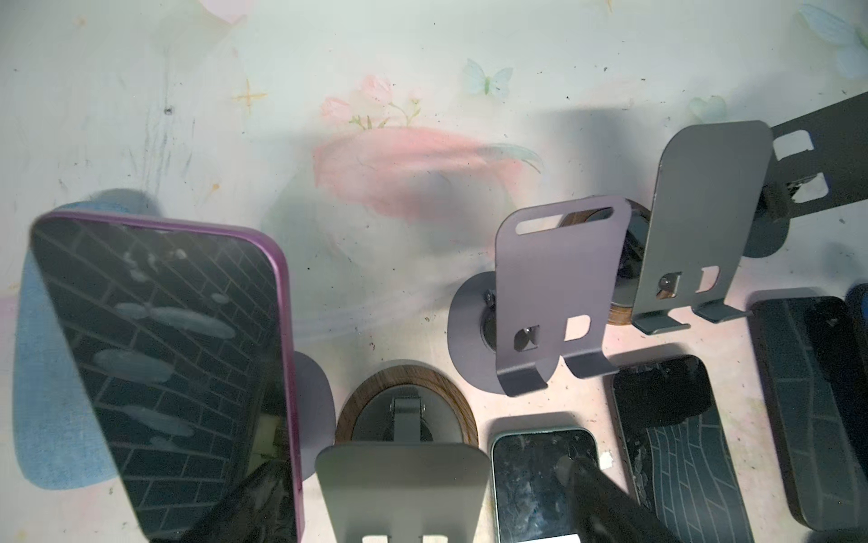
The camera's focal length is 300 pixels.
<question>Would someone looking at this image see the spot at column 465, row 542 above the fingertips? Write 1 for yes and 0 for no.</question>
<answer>0.</answer>
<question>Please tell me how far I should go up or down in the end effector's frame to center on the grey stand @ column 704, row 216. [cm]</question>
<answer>Up: 5.1 cm.</answer>
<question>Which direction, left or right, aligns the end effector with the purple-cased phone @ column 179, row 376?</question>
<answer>Left.</answer>
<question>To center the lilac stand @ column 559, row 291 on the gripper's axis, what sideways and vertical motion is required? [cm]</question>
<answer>Right: 6.5 cm, then up: 2.7 cm.</answer>
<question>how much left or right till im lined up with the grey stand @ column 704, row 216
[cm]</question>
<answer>Right: 15.5 cm.</answer>
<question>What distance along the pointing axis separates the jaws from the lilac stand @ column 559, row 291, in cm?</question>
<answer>6.4 cm.</answer>
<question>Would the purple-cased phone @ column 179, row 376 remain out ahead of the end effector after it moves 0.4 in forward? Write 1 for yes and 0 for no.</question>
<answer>1</answer>
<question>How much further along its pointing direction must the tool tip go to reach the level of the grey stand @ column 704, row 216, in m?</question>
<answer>0.102 m.</answer>
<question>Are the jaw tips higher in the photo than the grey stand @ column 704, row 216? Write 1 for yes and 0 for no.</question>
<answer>0.</answer>
